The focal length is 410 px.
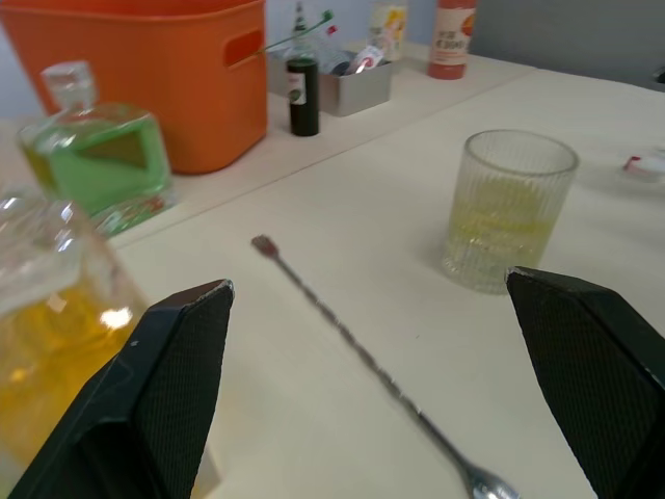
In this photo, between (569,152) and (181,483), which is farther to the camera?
(569,152)

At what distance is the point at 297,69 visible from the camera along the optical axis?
0.45m

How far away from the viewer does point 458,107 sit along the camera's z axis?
1.899 ft

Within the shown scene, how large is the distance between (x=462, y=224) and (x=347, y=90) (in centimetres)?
32.7

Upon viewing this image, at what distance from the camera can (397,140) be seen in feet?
1.62

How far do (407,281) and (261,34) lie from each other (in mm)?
310

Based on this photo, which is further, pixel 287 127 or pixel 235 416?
pixel 287 127

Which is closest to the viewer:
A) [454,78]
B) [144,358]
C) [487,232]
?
[144,358]

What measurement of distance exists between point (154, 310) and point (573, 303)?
78 millimetres

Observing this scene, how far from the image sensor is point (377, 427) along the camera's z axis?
20.7 centimetres

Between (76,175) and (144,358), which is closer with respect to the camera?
(144,358)

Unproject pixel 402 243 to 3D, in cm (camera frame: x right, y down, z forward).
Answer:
(5.7, -0.4, 33.0)

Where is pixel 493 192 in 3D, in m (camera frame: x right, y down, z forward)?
(0.099, -0.034, 0.251)

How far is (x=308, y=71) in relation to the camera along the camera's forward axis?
456mm

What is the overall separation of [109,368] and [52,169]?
297 millimetres

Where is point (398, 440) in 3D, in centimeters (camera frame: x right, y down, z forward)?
(3.3, 9.5, 20.2)

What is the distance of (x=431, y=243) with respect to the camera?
0.33 metres

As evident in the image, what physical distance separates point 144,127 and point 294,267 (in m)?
0.17

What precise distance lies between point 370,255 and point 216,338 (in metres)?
0.24

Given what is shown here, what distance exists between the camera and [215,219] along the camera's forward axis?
364mm

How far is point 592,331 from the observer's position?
0.230 ft

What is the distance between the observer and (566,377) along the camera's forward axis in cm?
7.7

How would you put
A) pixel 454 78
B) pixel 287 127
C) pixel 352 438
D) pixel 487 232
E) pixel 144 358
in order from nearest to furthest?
1. pixel 144 358
2. pixel 352 438
3. pixel 487 232
4. pixel 287 127
5. pixel 454 78
